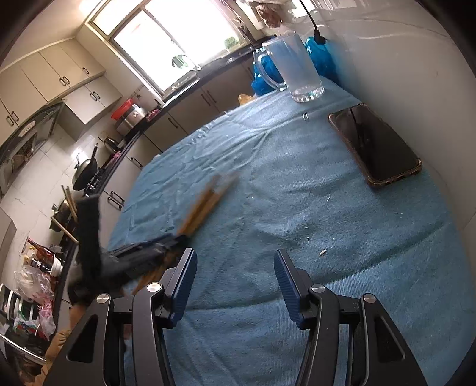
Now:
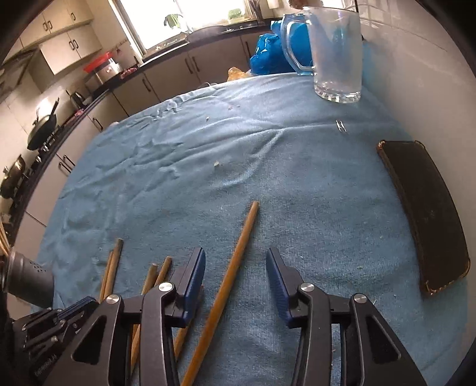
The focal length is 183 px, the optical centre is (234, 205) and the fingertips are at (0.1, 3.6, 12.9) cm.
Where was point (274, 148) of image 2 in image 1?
[265, 141]
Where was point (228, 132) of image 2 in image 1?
[239, 140]
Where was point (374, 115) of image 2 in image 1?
[332, 99]
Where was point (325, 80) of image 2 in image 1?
[296, 89]
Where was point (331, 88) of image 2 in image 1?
[301, 93]
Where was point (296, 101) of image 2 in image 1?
[279, 109]
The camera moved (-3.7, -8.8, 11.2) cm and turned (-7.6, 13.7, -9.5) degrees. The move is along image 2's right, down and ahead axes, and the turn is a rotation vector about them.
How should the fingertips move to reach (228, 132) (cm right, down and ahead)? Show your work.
Same point in image 1: (239, 140)
Lens distortion: small
With the camera's turn undone = (239, 140) rotated by (7.6, -13.7, 9.5) degrees = (208, 108)
Shift in y = 108 - 132 = -24 px
Pixels from centre = 108 - 205 = -97 px
Depth = (focal length * move down - pixels from centre * move ahead) / shift = (183 * (-8.8) - (-97) * 11.2) / (-24) = (-1610.4 - (-1086.4)) / (-24) = -524 / (-24) = 21.8 cm
Right of the camera ≈ -0.8 cm
Down from the camera ≈ -9.1 cm
Offset = (right, down, depth) - fingertips = (-0.8, -9.1, 21.8) - (0.1, 3.6, 12.9) = (-0.9, -12.7, 8.9) cm
Is that point where the fingertips would close? no
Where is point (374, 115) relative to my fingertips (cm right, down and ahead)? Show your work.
Same point in image 1: (332, 99)
Lens distortion: too large to triangulate
Estimated depth ≈ 17.3 cm
Right of the camera ≈ 19.3 cm
Down from the camera ≈ -12.3 cm
Offset = (right, down, depth) - fingertips = (19.3, -12.3, 17.3) - (0.1, 3.6, 12.9) = (19.2, -15.9, 4.4) cm
Is that point where the fingertips would close? no
